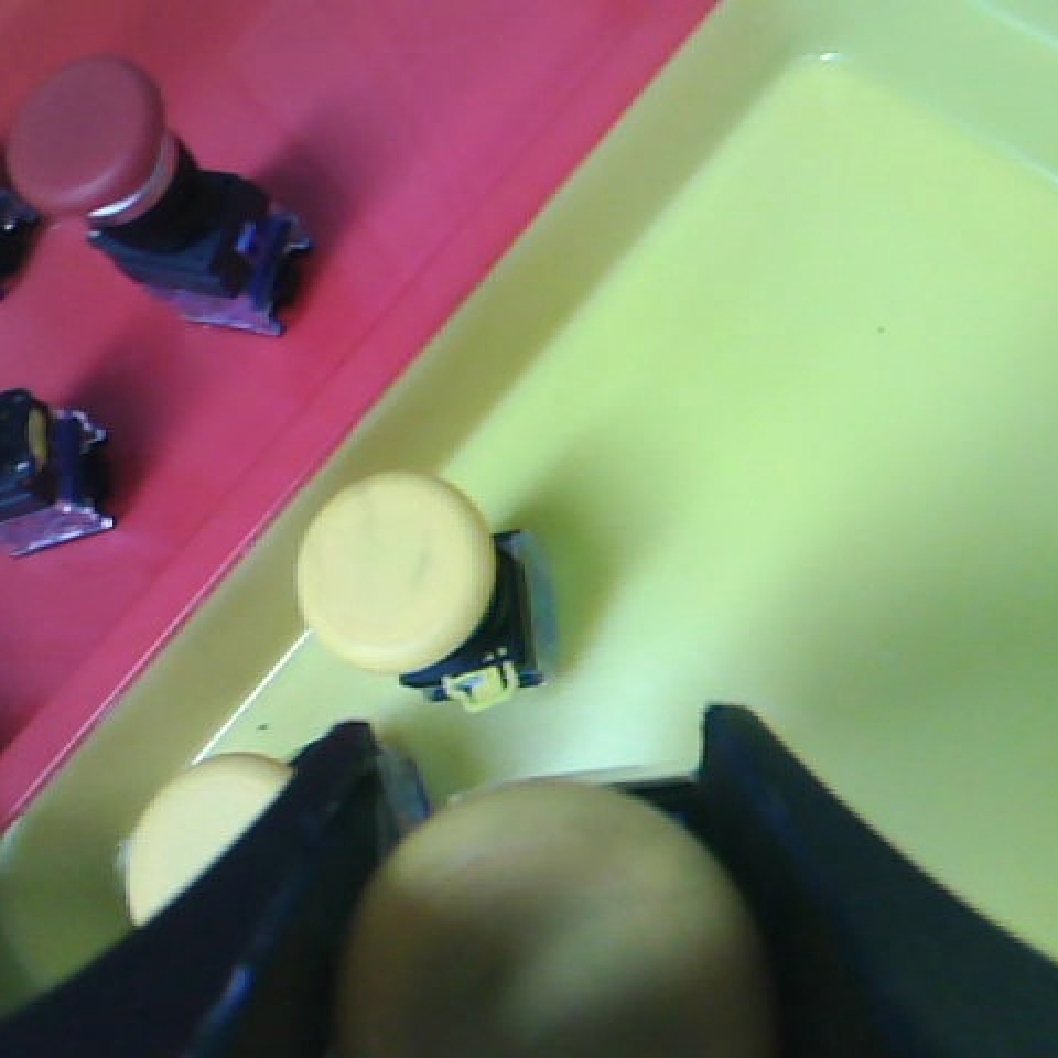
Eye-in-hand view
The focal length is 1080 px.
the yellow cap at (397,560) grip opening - 1.5 in
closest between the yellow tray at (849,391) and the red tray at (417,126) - the yellow tray
